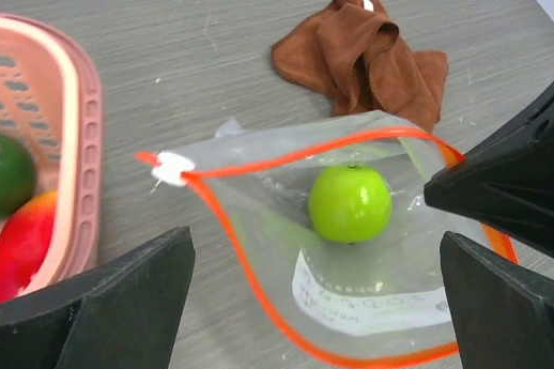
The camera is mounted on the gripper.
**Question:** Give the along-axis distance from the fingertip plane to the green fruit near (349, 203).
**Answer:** 15 centimeters more.

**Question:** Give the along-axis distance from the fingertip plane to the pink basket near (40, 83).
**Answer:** 15 centimeters more.

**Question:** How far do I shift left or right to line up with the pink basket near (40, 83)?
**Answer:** For the pink basket near (40, 83): 19 centimeters left.

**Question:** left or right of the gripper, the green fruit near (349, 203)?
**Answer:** The answer is right.

